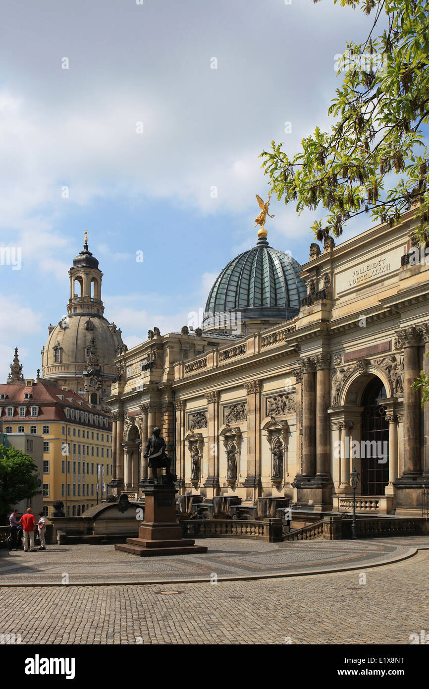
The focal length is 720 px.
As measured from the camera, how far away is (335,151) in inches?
521

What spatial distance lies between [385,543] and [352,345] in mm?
13189

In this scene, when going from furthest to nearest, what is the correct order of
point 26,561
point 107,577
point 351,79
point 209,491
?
point 209,491 → point 26,561 → point 107,577 → point 351,79

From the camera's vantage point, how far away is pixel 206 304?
78125 mm

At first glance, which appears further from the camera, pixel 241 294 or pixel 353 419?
pixel 241 294

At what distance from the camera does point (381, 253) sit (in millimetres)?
35812

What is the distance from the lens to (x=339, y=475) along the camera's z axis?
123 feet

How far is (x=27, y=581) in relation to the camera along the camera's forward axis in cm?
1775

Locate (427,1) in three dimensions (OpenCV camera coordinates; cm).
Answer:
(317, -511, 1079)

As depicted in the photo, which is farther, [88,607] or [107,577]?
[107,577]

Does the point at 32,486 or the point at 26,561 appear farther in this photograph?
the point at 32,486

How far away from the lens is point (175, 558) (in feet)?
73.2

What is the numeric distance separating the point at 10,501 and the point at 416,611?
64511 mm

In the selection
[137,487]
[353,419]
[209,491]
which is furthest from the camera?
[137,487]

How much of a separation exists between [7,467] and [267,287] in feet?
103

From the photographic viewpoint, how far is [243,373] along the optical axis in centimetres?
4975

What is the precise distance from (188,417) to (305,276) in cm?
2088

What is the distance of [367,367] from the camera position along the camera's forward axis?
3588 cm

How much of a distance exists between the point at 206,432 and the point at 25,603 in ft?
134

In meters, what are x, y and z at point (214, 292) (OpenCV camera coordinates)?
(0.03, -5.48, 76.56)

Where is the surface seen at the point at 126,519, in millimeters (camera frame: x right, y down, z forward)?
(-3936, 7772, 32219)

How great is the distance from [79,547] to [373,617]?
18.0m

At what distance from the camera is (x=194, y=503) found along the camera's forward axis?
5281 cm
